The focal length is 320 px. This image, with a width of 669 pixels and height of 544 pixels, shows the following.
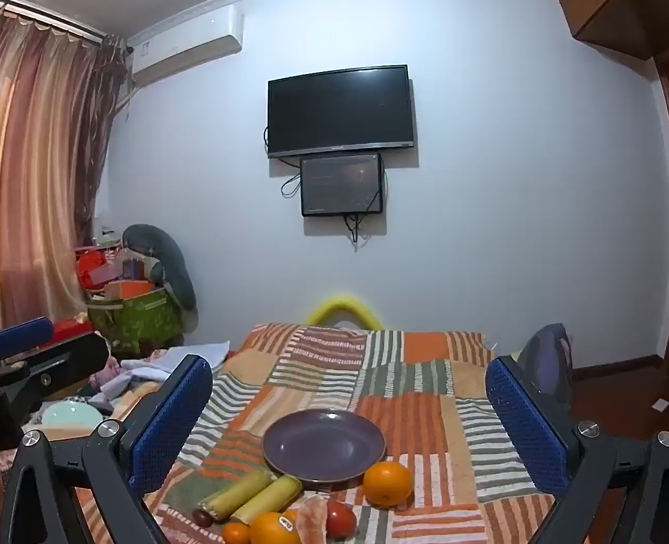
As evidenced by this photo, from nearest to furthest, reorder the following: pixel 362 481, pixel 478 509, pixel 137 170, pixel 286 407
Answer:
pixel 478 509, pixel 362 481, pixel 286 407, pixel 137 170

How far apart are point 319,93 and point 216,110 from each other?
2.090 ft

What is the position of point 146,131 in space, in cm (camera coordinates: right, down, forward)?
(-125.3, -91.9, 174.2)

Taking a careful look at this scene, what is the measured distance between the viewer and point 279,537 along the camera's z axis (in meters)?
0.244

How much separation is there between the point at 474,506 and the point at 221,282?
167.4 centimetres

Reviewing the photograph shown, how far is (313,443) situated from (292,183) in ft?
4.425

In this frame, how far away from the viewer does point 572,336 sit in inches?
55.64

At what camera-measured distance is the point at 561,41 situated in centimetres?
114.8

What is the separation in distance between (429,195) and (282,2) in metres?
1.475

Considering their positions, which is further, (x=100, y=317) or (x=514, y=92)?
(x=100, y=317)

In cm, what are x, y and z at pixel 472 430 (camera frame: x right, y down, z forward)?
(23.6, 27.4, 47.6)

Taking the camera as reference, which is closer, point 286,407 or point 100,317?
point 286,407

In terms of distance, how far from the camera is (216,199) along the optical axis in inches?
66.72

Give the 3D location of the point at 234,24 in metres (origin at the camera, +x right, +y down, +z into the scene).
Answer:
(-0.598, -1.436, 1.424)

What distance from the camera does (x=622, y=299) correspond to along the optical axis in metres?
1.310

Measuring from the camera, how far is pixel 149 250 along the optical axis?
163.4 centimetres

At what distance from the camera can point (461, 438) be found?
1.499 feet

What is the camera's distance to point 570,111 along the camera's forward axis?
1.228 meters

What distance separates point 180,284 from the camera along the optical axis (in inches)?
66.60

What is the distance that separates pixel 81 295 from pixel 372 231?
1.669m

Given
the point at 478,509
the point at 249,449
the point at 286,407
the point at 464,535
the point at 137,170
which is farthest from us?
the point at 137,170

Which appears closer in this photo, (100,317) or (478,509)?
(478,509)

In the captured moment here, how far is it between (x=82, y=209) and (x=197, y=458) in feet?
6.598
